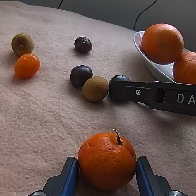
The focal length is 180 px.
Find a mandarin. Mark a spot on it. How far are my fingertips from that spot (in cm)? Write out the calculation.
Where the fingertips would meet: pixel (106, 162), depth ≈ 13.1 cm
Mandarin: pixel (107, 161), depth ≈ 10.5 cm
Ahead = object depth − fingertip depth = 10.5 − 13.1 = -2.6 cm
Right of the fingertips ≈ 0.0 cm
Down from the fingertips ≈ -0.7 cm
Straight-line distance = √(ahead² + right² + down²) = √((-2.6)² + 0.0² + (-0.7)²) = 2.7 cm
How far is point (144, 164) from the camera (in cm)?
10.9
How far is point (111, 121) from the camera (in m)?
0.169
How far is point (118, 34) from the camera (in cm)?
32.4
